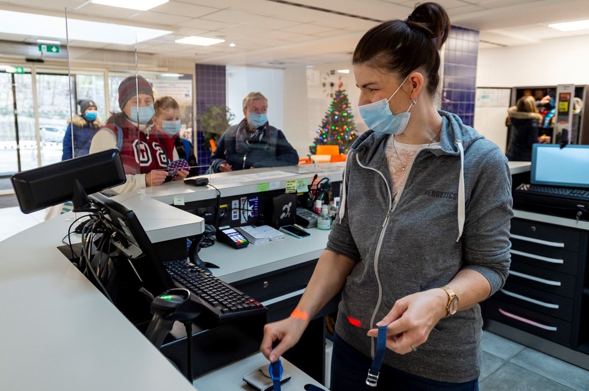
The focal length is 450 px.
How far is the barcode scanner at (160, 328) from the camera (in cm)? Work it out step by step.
Endpoints: (171, 288), (192, 382)
Real size: about 19.4 cm
Size in pixels = sqrt((192 - 171)^2 + (382 - 288)^2) = 96 px
Depth = focal length * real size / size in pixels = 450 * 19.4 / 96 = 90.9 cm
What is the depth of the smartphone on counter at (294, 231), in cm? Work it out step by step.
Endpoints: (282, 226), (308, 236)
Real size: about 15.0 cm
Size in pixels = sqrt((308 - 282)^2 + (236 - 226)^2) = 28 px
Depth = focal length * real size / size in pixels = 450 * 15.0 / 28 = 241.1 cm
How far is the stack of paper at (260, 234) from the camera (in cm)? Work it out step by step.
Endpoints: (242, 234), (283, 233)
Real size: about 21.3 cm
Size in pixels = sqrt((283 - 242)^2 + (234 - 233)^2) = 41 px
Depth = focal length * real size / size in pixels = 450 * 21.3 / 41 = 233.8 cm
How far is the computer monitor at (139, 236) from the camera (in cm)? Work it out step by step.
Endpoints: (100, 193), (162, 291)
Real size: about 29.6 cm
Size in pixels = sqrt((162 - 100)^2 + (291 - 193)^2) = 116 px
Depth = focal length * real size / size in pixels = 450 * 29.6 / 116 = 114.8 cm
